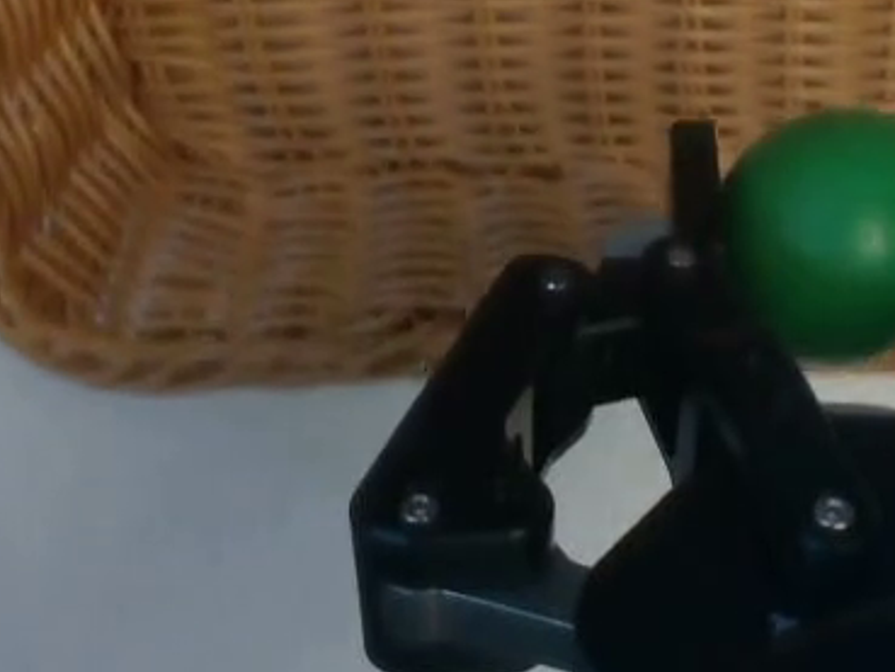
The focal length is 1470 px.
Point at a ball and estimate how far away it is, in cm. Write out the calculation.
Pixel: (845, 236)
Edge pixels: (842, 110), (842, 362)
Size in the image = 362 − 110 = 252 px
Physical size ≈ 3.6 cm
Distance from the camera = focal length × physical size / size in the image = 1470 × 3.6 / 252 = 21.0 cm
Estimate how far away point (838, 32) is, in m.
0.362
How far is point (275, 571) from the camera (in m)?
0.425
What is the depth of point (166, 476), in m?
0.410
